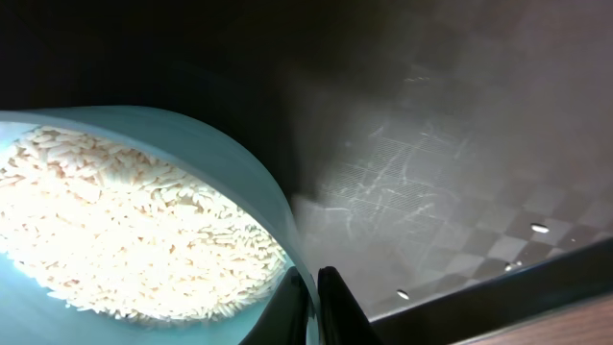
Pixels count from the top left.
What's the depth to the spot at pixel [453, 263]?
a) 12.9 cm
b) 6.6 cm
a

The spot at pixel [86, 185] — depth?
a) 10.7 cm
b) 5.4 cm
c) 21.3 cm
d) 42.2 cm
a

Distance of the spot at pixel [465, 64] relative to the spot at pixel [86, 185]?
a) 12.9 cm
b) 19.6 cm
a

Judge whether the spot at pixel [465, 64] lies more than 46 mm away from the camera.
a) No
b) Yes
b

